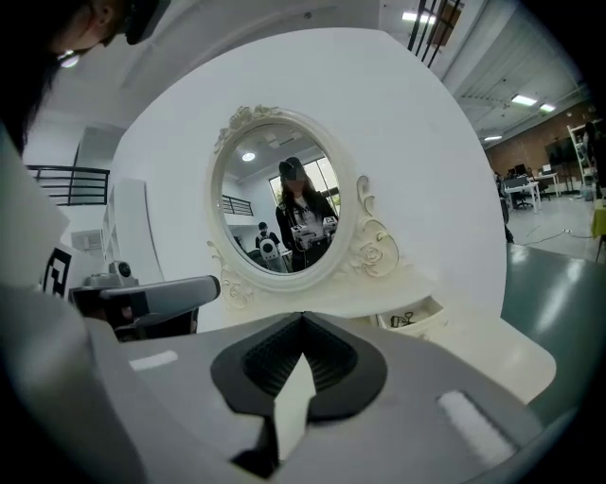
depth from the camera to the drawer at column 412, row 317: 27.8cm
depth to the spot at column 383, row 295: 40.0cm
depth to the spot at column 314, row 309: 45.1cm
